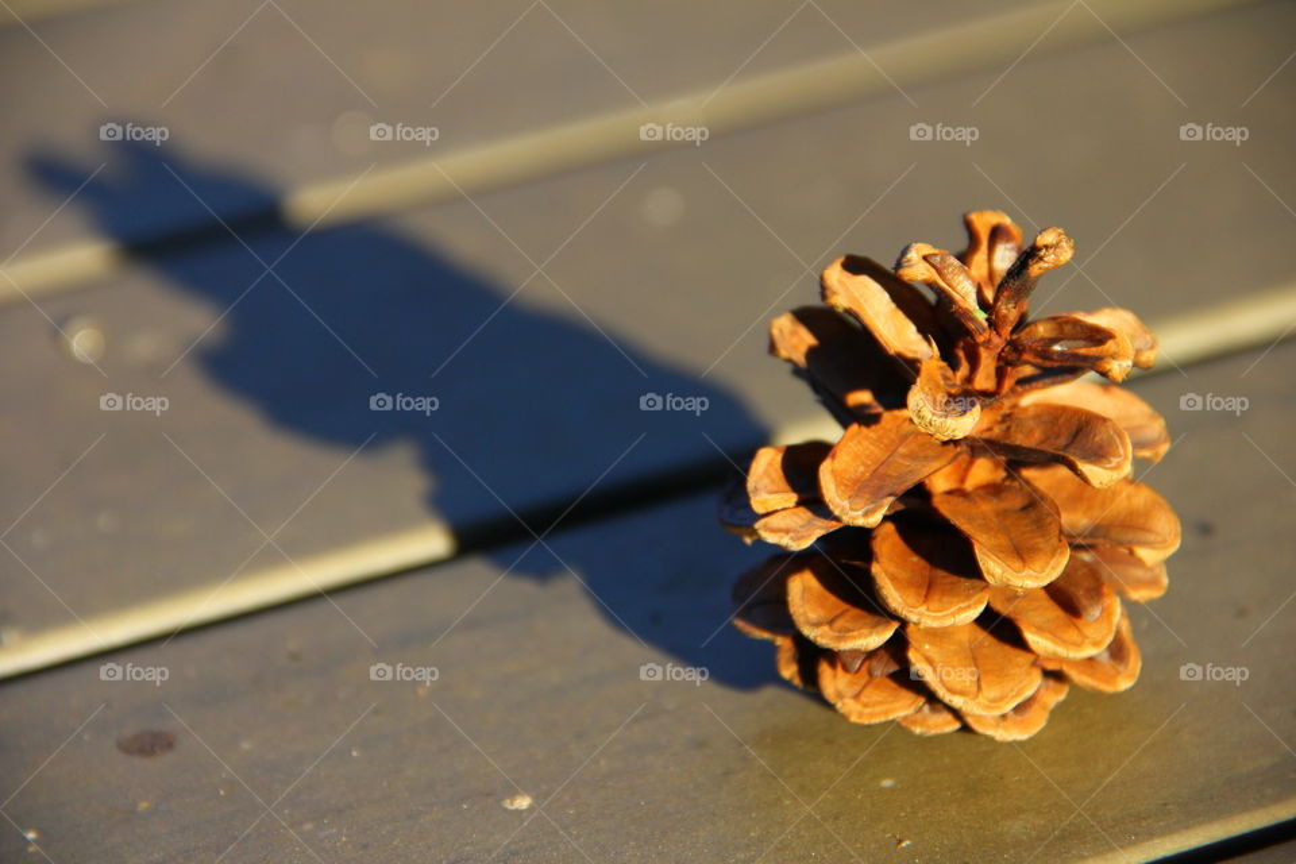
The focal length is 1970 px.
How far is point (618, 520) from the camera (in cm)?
32.6
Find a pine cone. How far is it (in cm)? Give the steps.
Pixel: (956, 494)
Endpoints: (932, 733), (988, 211)
Span in the image = sqrt((988 - 932)^2 + (733 - 211)^2) = 525 px
Actual span: about 7.2 cm
Depth = focal length * actual span / span in the image = 1970 * 7.2 / 525 = 27.0 cm
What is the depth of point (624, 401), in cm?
34.3
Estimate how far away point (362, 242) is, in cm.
37.2
